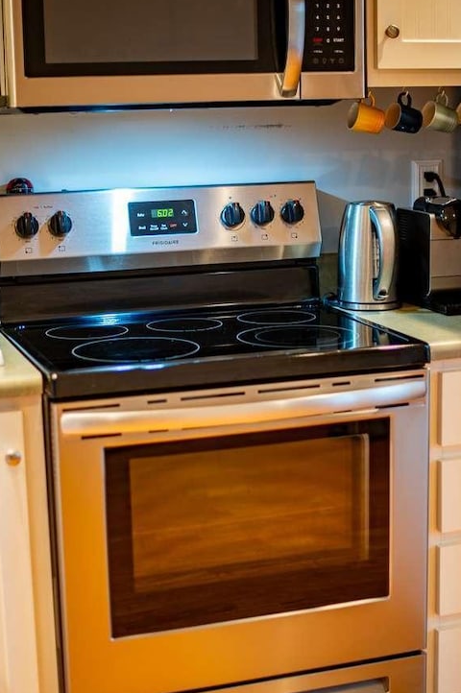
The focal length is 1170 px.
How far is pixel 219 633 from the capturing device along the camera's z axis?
220 centimetres

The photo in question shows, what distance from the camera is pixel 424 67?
2.49m

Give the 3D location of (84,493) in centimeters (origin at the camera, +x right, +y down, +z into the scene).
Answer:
(-26, 26, 207)

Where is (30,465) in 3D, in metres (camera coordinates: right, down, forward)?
(-0.36, 0.21, 2.10)

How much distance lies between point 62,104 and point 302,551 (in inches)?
38.6

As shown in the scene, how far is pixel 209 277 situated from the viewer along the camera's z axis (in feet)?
8.65

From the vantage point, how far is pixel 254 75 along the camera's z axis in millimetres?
2384

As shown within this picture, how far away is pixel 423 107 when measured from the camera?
9.18 feet

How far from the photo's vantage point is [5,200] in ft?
8.13

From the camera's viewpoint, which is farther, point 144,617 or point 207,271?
point 207,271

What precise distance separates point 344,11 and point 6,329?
0.97m

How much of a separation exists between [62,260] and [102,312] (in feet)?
0.48

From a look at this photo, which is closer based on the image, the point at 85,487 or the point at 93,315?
the point at 85,487

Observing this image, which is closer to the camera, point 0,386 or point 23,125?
point 0,386

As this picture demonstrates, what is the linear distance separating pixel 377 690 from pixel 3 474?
885 mm

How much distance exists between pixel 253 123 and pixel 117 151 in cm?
33

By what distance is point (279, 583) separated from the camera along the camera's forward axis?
87.9 inches

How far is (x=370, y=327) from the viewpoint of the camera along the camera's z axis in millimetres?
2411

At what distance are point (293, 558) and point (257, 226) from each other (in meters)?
0.79

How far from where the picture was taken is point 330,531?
2.25 metres

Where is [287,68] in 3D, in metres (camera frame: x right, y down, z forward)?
(0.12, -0.56, 2.37)
